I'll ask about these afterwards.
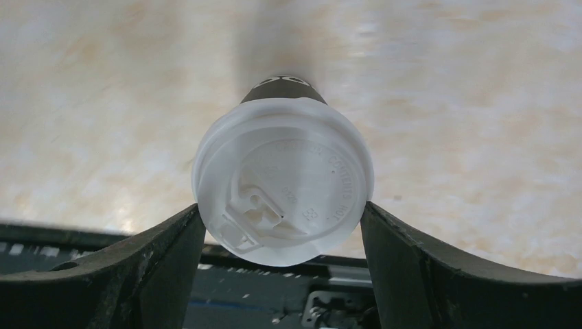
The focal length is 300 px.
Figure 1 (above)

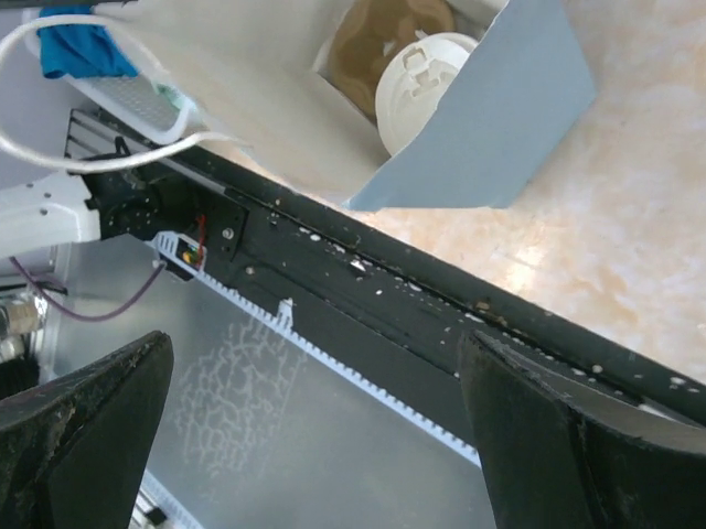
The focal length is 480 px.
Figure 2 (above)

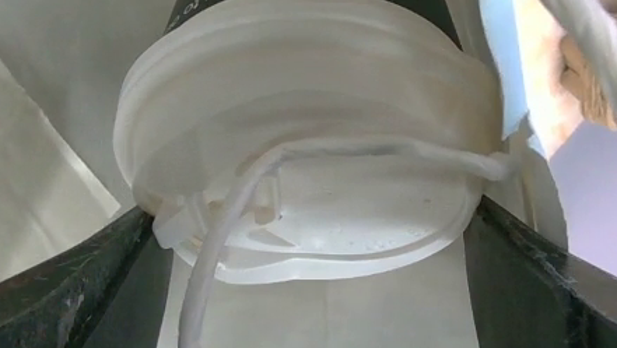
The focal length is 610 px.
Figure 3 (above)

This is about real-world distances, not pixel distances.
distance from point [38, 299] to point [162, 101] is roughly 47 millimetres
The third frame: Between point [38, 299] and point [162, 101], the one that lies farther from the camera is point [162, 101].
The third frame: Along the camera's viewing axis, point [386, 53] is 114 millimetres out.
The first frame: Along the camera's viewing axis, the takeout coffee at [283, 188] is 131 millimetres out.
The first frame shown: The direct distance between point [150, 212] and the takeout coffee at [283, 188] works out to 207 millimetres.
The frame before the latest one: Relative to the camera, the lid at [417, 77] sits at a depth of 312 millimetres.
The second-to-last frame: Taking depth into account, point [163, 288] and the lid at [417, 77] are 490 millimetres apart.
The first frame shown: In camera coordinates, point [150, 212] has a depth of 286 millimetres.
